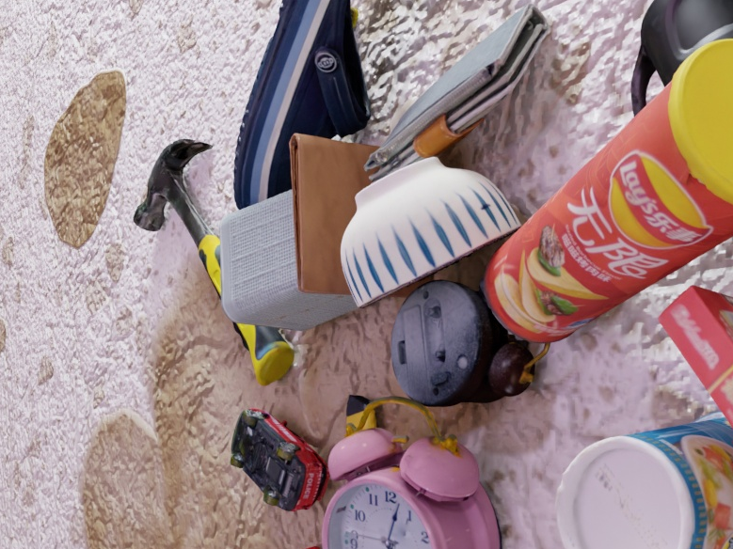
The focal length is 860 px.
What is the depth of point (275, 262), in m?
0.63
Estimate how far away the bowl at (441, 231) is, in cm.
54.8
